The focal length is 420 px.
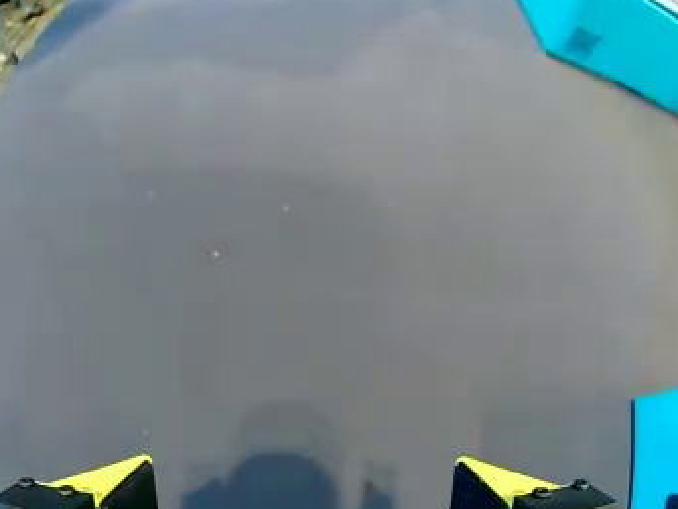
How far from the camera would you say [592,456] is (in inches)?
9.43

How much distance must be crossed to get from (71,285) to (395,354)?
0.23 metres

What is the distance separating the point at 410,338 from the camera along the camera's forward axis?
0.866 feet

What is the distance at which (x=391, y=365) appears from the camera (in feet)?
0.83

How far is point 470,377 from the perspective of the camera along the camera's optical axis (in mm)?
257

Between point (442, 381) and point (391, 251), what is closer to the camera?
point (442, 381)

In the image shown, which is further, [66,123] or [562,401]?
[66,123]

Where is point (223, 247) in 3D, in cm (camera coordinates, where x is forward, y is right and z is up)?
(27.8, -7.9, 0.6)

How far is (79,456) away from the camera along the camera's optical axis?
20.5cm

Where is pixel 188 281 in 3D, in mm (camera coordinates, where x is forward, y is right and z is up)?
(264, -100, -16)

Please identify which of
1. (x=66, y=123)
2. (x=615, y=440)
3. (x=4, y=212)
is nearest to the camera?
(x=615, y=440)

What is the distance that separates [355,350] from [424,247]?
91 millimetres

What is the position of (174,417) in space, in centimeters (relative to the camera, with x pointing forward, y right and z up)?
(22.5, -10.1, -9.8)

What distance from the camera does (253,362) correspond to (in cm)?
24.6

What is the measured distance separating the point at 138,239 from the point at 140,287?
0.123 ft

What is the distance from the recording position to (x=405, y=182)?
317 millimetres

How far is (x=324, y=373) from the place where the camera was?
9.76 inches

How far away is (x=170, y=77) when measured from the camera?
0.35m

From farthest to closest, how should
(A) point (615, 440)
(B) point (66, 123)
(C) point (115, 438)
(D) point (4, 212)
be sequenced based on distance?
1. (B) point (66, 123)
2. (D) point (4, 212)
3. (A) point (615, 440)
4. (C) point (115, 438)

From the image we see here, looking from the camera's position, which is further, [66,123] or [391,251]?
[66,123]

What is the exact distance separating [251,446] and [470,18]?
0.52m

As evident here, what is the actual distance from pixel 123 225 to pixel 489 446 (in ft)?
0.99

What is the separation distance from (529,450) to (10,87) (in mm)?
613
